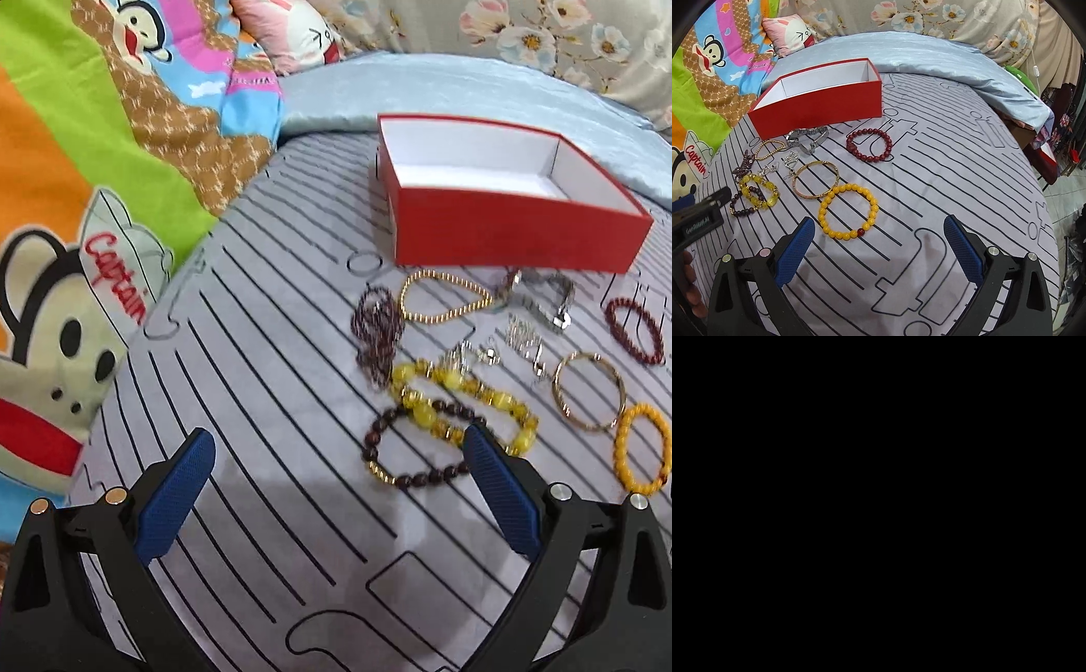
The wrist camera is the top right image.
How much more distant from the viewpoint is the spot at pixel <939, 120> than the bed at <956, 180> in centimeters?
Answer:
7.0 cm
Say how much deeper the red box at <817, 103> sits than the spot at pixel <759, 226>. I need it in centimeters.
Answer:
6.3 cm
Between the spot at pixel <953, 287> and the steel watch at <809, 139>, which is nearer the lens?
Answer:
the spot at pixel <953, 287>
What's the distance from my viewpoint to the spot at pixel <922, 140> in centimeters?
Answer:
22.2 cm
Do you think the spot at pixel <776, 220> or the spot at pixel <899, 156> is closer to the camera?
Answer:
the spot at pixel <776, 220>
